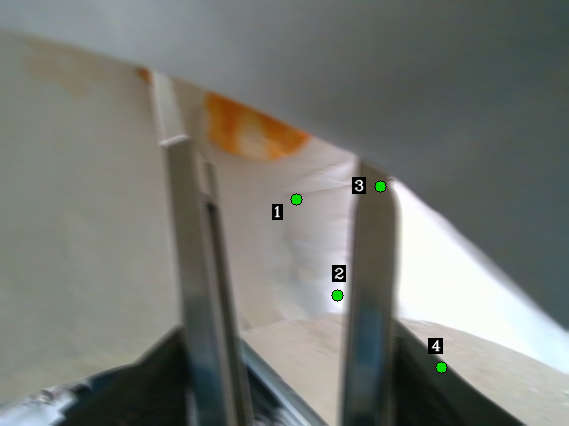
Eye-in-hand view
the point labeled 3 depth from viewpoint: 8.6cm
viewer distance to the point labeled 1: 23.6cm
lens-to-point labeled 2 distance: 23.7cm
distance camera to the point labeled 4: 6.8cm
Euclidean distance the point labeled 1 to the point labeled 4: 17.4cm
